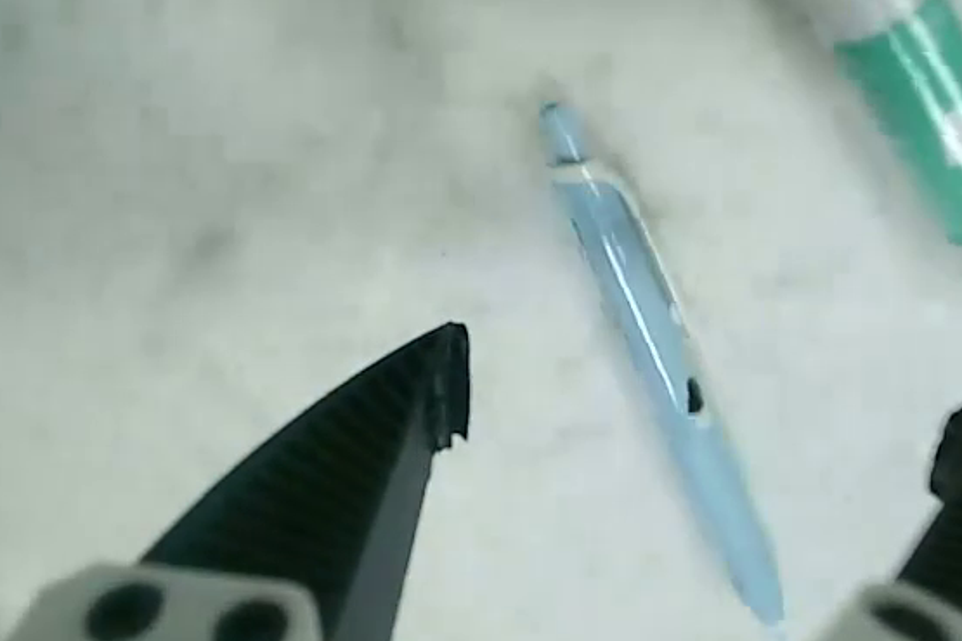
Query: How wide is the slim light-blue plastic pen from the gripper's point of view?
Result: 13 millimeters
